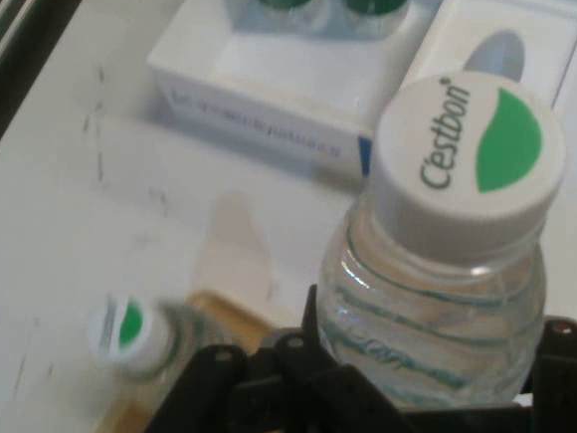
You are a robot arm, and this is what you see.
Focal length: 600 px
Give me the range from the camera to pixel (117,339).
It's about 26.0 centimeters away.
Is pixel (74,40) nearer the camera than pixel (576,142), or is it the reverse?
Pixel (576,142) is nearer.
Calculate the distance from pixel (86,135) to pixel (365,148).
Approximately 26.5 centimeters.
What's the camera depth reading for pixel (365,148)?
It's 43.0 centimeters away.
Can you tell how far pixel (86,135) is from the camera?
Somewhere near 54.6 centimeters.
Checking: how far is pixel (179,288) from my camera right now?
Depth: 47.4 centimeters.
